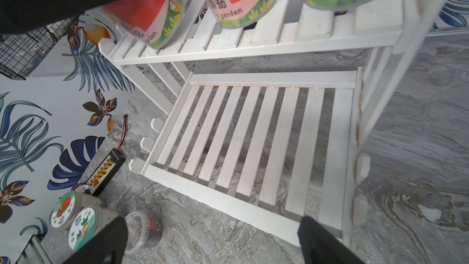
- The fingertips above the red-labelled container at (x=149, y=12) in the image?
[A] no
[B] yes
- A
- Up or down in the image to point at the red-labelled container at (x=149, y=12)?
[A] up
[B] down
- A
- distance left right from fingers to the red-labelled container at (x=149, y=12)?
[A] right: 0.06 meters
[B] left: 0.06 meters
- B
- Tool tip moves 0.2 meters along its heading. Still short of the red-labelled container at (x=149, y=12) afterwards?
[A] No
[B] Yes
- A
